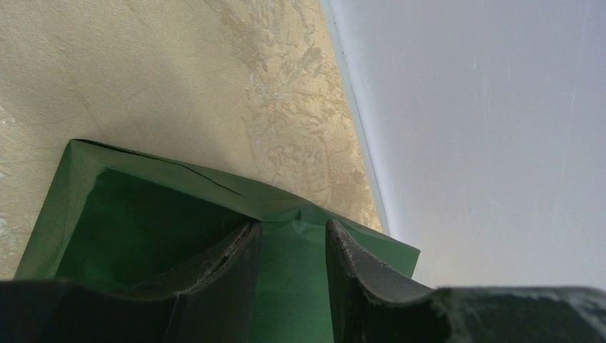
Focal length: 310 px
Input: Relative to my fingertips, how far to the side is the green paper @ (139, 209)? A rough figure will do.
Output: Left by 6 centimeters
